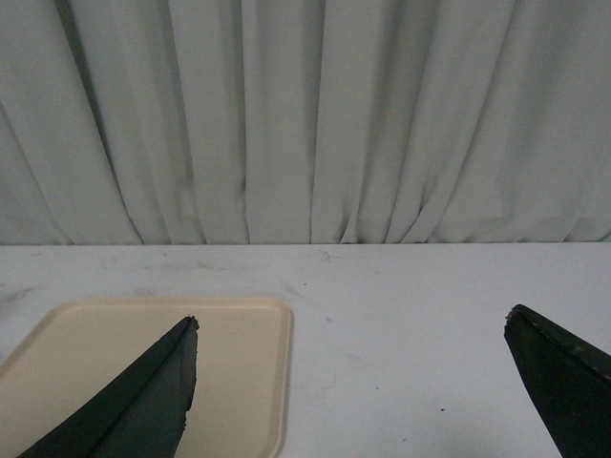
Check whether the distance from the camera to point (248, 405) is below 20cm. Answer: No
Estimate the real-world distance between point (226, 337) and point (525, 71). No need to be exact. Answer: approx 49cm
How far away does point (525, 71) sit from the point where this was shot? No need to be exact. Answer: I'd estimate 46cm.
